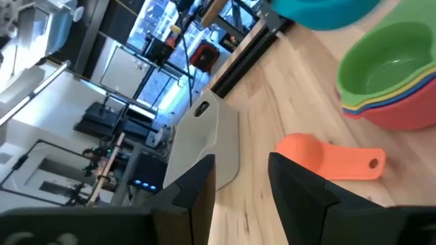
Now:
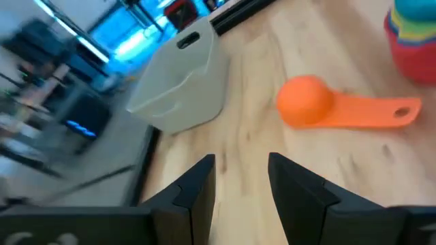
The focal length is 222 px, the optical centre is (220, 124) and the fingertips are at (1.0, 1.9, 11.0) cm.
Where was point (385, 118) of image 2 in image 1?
[362, 169]
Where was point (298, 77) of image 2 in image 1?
[293, 131]
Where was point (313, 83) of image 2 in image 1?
[305, 134]
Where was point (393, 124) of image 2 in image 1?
[369, 175]
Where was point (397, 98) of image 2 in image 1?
[368, 150]
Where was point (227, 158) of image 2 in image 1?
[248, 217]
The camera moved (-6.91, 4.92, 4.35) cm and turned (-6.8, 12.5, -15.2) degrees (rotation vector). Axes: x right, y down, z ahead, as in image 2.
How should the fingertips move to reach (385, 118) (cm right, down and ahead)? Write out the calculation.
In image 1: (362, 169)
Lens distortion: small
Corrected for the turn = (362, 169) rotated by (6.8, -12.5, 15.2) degrees = (288, 165)
Disparity in x = 288 - 385 = -97 px
Pixels from centre = 288 - 220 = 68 px
Depth = (focal length * move right - pixels from centre * move ahead) / disparity = (222 * (-6.91) - 68 * 4.35) / (-97) = (-1534.02 - 295.8) / (-97) = -1829.82 / (-97) = 18.9 cm
Right of the camera ~ 14.3 cm
Down from the camera ~ -0.6 cm
Offset = (right, down, depth) - fingertips = (14.3, -0.6, 18.9) - (1.0, 1.9, 11.0) = (13.3, -2.5, 7.9) cm
Between the fingers? no
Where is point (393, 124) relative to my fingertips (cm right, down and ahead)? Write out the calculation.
In image 1: (369, 175)
Lens distortion: small
Corrected for the turn = (369, 175) rotated by (6.8, -12.5, 15.2) degrees = (292, 171)
Disparity in x = 292 - 393 = -101 px
Pixels from centre = 292 - 220 = 72 px
Depth = (focal length * move right - pixels from centre * move ahead) / disparity = (222 * (-6.91) - 72 * 4.35) / (-101) = (-1534.02 - 313.2) / (-101) = -1847.22 / (-101) = 18.3 cm
Right of the camera ~ 14.5 cm
Down from the camera ~ -0.1 cm
Offset = (right, down, depth) - fingertips = (14.5, -0.1, 18.3) - (1.0, 1.9, 11.0) = (13.5, -2.0, 7.3) cm
Between the fingers? no
